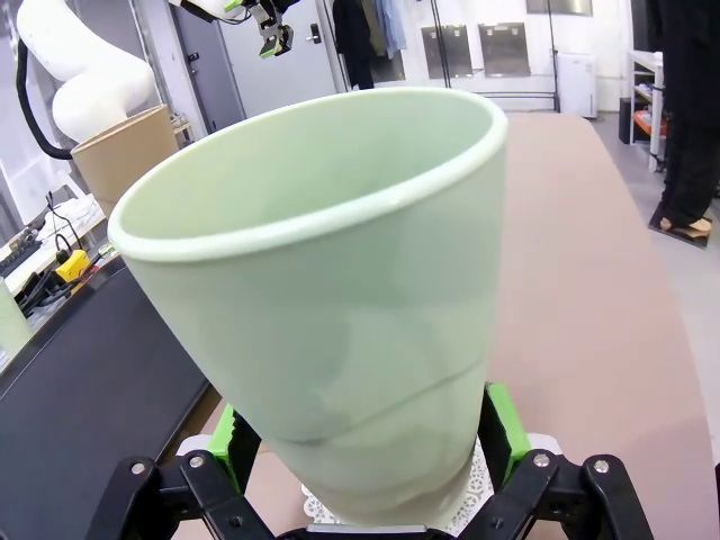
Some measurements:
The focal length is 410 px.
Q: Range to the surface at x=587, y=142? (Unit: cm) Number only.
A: 45.5
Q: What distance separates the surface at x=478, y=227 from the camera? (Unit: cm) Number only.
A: 6.4
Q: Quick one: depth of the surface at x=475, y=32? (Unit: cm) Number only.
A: 304.6
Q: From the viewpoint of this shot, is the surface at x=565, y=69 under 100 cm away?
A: No.
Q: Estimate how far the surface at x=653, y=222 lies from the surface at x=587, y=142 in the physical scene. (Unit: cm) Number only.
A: 169.2
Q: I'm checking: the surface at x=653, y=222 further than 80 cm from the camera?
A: Yes.
